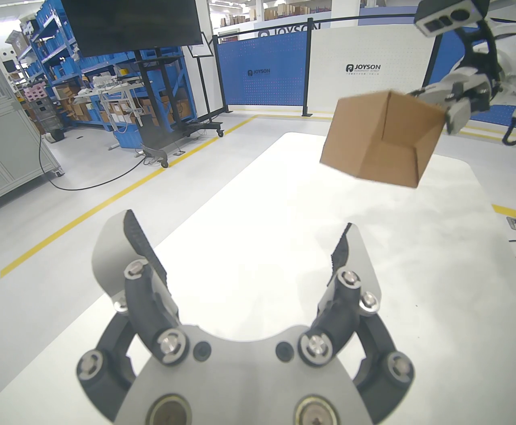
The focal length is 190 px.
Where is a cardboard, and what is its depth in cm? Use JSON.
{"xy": [382, 136], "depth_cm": 17.6}
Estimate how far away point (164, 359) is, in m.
0.054
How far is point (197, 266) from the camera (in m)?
0.326
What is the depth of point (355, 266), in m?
0.090
